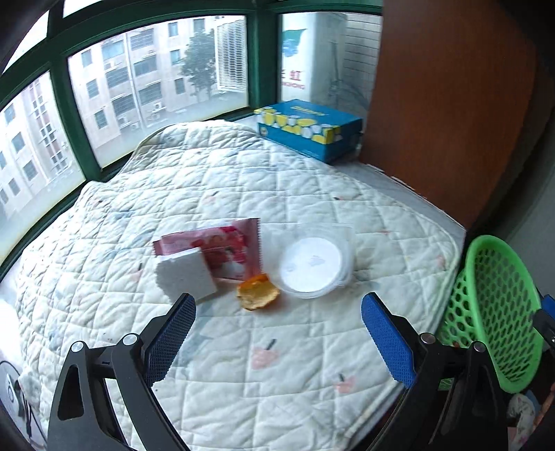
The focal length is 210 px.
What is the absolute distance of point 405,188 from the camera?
0.392 metres

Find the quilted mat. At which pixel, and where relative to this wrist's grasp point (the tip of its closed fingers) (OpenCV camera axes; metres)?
(215, 180), offset (-0.118, -0.141, 0.262)

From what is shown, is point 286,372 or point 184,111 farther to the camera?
point 184,111

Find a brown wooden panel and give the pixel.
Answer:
(451,103)

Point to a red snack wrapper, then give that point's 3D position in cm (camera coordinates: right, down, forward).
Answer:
(225, 248), at (-5.7, 1.4, 23.5)

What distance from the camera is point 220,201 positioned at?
0.352 metres

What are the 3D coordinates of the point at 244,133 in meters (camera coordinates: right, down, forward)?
(-0.085, -0.265, 0.502)

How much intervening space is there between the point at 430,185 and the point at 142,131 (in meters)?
0.754

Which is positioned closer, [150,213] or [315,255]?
[315,255]

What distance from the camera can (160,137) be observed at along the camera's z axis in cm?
47.5

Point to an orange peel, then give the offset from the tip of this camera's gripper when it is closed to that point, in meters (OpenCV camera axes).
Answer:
(257, 292), offset (-0.020, 0.027, 0.096)

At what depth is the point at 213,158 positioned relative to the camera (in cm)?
45.1

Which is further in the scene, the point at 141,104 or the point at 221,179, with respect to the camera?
the point at 141,104

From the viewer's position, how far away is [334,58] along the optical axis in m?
0.690

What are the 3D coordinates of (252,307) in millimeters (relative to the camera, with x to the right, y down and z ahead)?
(-26, 77, 220)

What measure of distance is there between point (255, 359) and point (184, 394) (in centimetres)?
9.1

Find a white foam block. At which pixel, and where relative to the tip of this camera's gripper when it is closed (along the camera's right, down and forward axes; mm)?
(185, 273), offset (-98, 6, 83)

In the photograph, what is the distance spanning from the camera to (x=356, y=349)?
0.644 ft

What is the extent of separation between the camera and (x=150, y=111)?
0.466 meters

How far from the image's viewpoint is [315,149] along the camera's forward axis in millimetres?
418

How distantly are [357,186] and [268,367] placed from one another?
13.20 inches

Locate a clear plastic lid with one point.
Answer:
[314,265]

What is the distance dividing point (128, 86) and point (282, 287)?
0.634m
